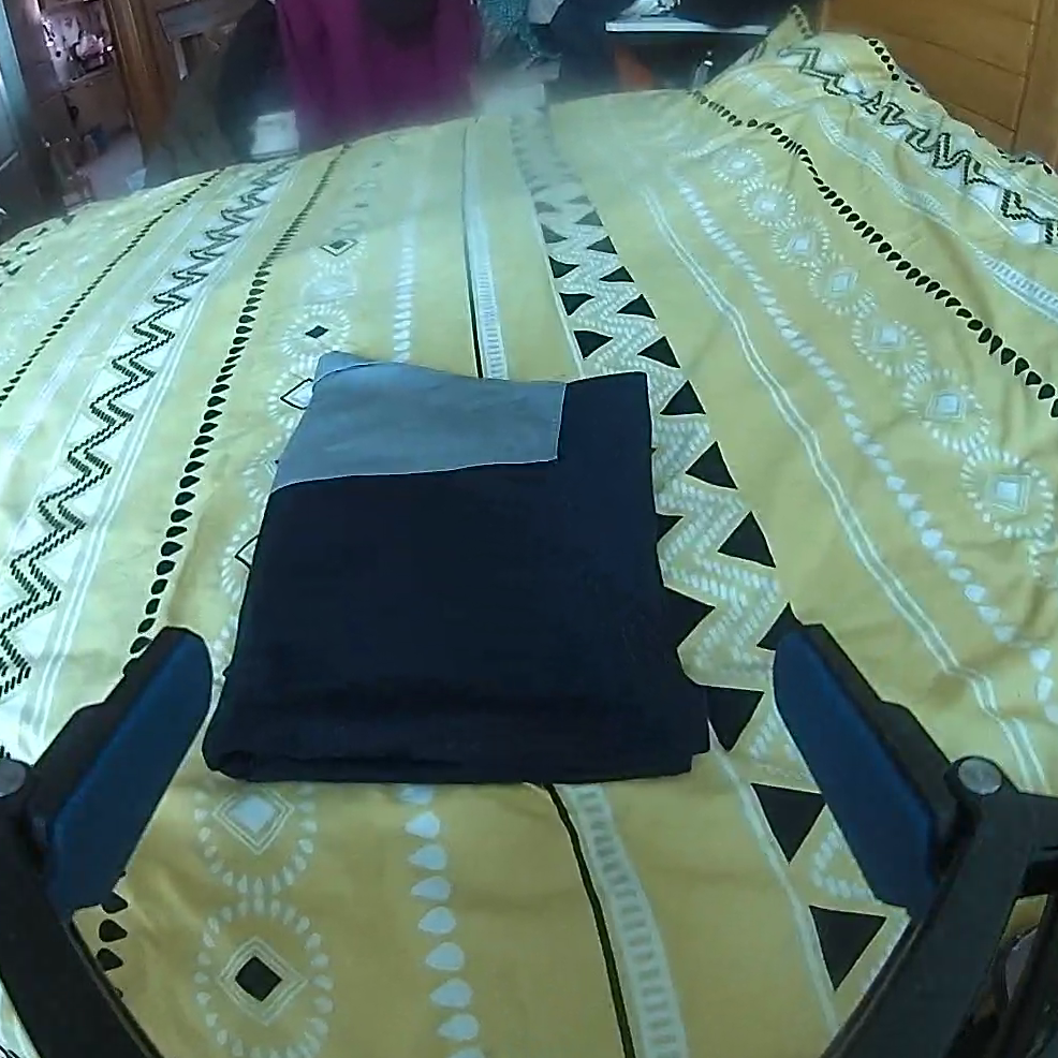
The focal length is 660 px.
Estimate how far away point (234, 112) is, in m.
1.498
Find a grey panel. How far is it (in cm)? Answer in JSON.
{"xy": [427, 427], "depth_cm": 47.3}
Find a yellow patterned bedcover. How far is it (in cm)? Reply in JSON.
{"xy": [926, 439], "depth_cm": 43.1}
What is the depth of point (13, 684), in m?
0.359
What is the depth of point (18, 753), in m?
0.319
